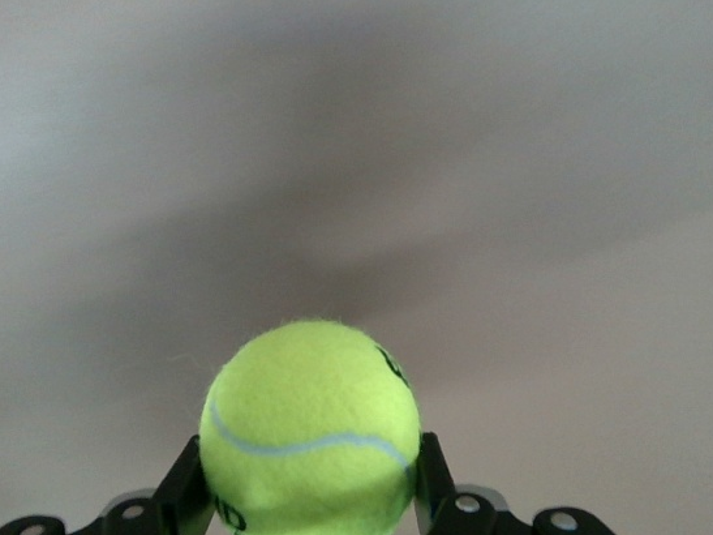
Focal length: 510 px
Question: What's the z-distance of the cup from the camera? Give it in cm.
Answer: can't see any cup

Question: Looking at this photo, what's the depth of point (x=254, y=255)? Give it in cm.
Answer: 26.5 centimetres

